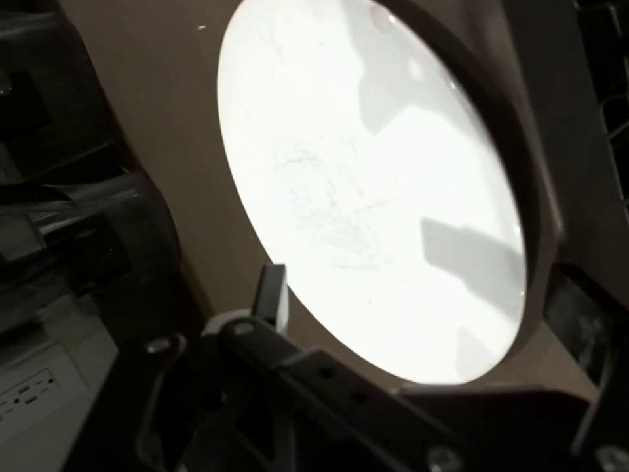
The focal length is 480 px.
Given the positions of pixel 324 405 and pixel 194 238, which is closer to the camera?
pixel 324 405

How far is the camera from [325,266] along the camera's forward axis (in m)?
0.283

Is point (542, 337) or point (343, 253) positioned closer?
point (542, 337)

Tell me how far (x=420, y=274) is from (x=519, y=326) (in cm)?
5.2

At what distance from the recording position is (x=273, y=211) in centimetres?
30.2

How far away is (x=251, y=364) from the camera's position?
0.103 m

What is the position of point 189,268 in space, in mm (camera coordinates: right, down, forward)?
(-150, 39, 585)

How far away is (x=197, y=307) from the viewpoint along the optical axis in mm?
643

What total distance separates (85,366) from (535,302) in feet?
2.117

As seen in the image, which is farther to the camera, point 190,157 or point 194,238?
point 194,238

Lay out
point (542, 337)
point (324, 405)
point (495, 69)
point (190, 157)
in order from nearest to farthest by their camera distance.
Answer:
point (324, 405)
point (495, 69)
point (542, 337)
point (190, 157)

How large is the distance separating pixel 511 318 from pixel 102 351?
630mm

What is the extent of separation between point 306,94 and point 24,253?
0.396m

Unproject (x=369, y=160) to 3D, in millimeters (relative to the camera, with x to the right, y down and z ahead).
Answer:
(24, -33, 211)

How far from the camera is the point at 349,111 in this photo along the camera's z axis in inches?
8.11

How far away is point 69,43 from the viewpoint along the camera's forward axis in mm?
505

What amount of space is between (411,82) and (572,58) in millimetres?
54

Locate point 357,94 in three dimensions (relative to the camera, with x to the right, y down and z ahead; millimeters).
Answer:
(18, -58, 196)

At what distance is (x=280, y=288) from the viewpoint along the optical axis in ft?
0.457

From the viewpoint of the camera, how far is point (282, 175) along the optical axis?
27.4cm

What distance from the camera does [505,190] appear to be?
6.22 inches

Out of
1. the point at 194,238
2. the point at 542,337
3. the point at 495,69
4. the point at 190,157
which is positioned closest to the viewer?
the point at 495,69

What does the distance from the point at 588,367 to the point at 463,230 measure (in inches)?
2.63
